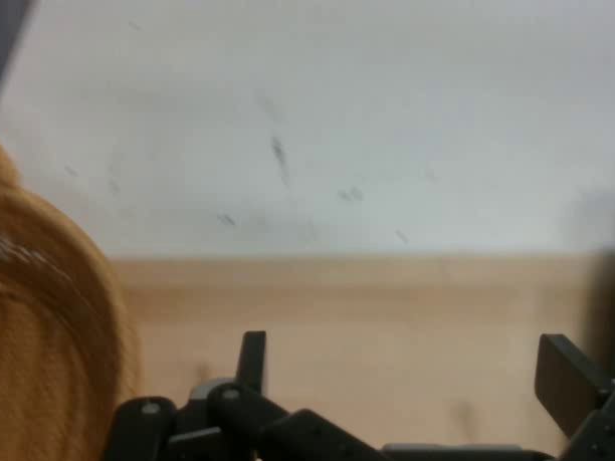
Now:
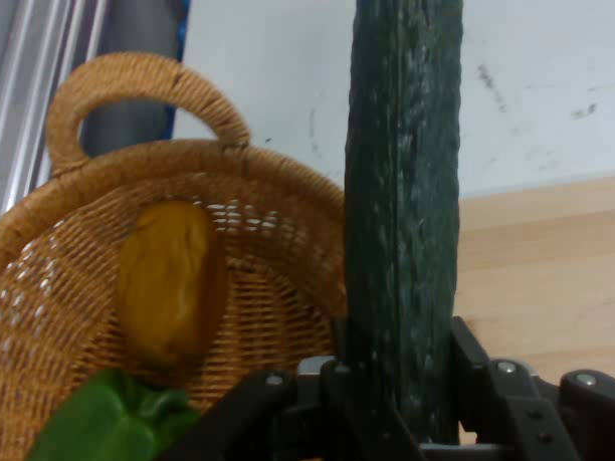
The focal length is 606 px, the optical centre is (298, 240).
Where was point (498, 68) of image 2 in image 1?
[288, 143]
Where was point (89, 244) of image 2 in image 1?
out of view
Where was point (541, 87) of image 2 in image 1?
[318, 167]
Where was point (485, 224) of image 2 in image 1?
[245, 283]
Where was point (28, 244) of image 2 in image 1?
out of view
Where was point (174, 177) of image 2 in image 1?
out of view
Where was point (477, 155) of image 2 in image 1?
[254, 218]
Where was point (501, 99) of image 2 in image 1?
[284, 171]
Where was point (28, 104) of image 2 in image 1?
out of view
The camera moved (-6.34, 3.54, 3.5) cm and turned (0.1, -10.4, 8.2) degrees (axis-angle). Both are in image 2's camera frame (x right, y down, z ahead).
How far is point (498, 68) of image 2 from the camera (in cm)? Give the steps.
Same point in image 1: (288, 143)
Lens distortion: small
Without the rotation = (288, 143) rotated by (-0.1, 10.4, -8.2) degrees = (385, 137)
Parallax in x = 385 - 498 = -113 px
Pixels from centre = 385 - 298 = 87 px
Depth = (focal length · move right - pixels from centre · move ahead) / parallax = (606 · (-6.34) - 87 · 3.5) / (-113) = (-3842.04 - 304.5) / (-113) = -4146.54 / (-113) = 36.7 cm
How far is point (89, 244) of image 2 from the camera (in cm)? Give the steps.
Same point in image 1: out of view, so can't triangulate
Depth ≈ 34.6 cm
